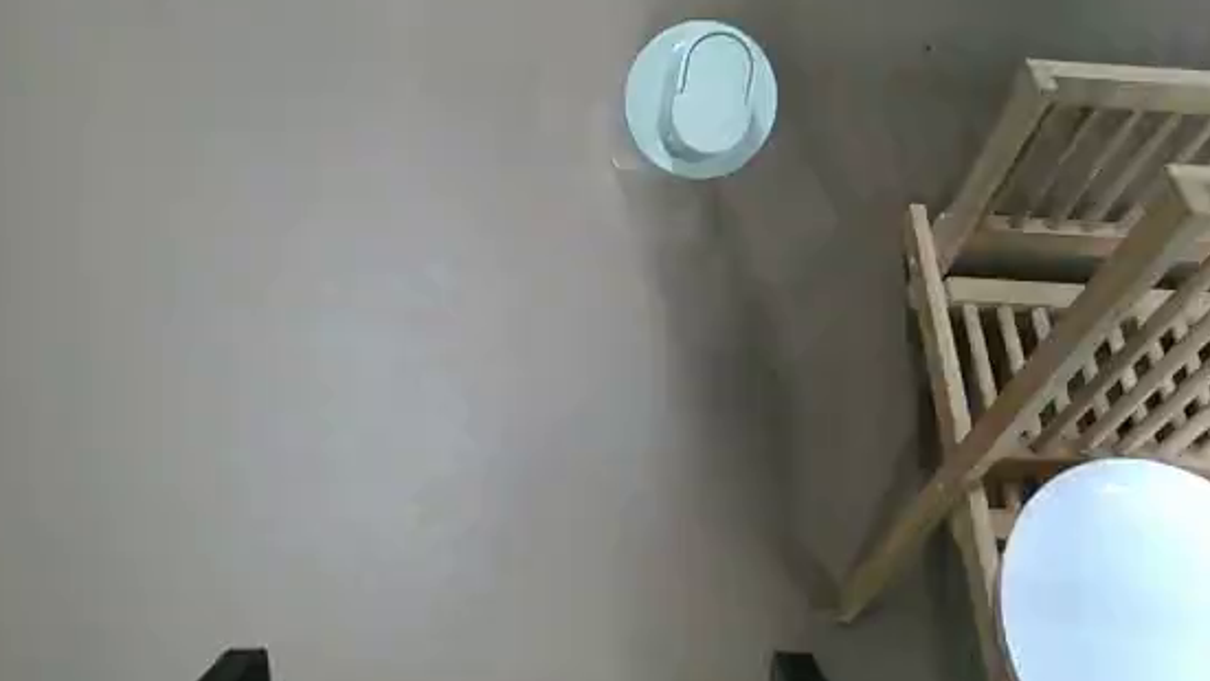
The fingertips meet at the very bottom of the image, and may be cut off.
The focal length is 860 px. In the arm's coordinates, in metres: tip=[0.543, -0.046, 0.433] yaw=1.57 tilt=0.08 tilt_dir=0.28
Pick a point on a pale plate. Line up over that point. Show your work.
Pale plate: at (1138, 653)
Going straight down, the gripper lands at: (554, 336)
Error right in the image ≈ 0.298 m
Error up in the image ≈ -0.139 m
Image right, in the arm's axes = (cos(yaw), sin(yaw)) = (cos(1.57), sin(1.57)) = (0.001, 1.000)
Image up, in the arm's axes = (-sin(yaw), cos(yaw)) = (-1.000, 0.001)
Move = error right · image right + error up · image up = 0.298 · (0.001, 1.000) + (-0.139) · (-1.000, 0.001) = (0.139, 0.298) m
Target = tip + move = (0.543, -0.046) + (0.139, 0.298) = (0.682, 0.252) m
Distance to move = √(0.139² + 0.298²) = 0.329 m
Lined up already (within 0.02 m)? 0.329 ≥ 0.02, so no
